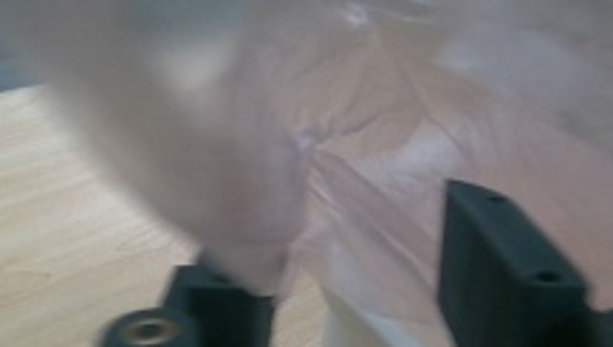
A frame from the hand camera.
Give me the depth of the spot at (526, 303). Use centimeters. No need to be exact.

The spot at (526, 303) sits about 7 cm away.

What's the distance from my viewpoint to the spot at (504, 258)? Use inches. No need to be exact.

Looks like 3 in.

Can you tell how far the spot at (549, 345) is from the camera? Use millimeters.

I'd say 74 mm.

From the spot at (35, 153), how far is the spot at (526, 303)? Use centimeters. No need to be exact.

roughly 38 cm

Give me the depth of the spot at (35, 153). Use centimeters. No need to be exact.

I'd say 39 cm.

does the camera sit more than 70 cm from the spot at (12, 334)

no

